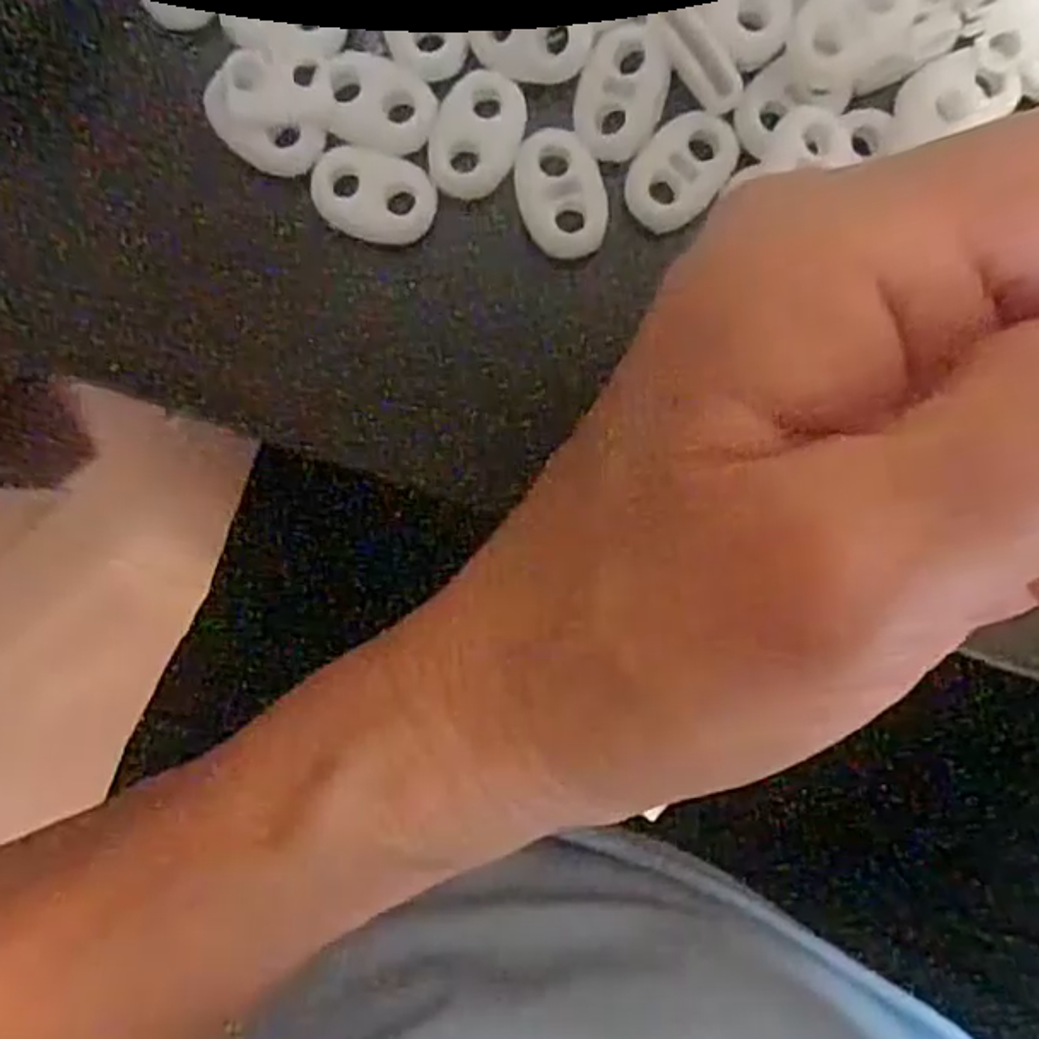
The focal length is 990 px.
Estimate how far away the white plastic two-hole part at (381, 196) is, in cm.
17.6
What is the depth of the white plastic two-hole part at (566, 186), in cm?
17.4
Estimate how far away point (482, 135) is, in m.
0.17
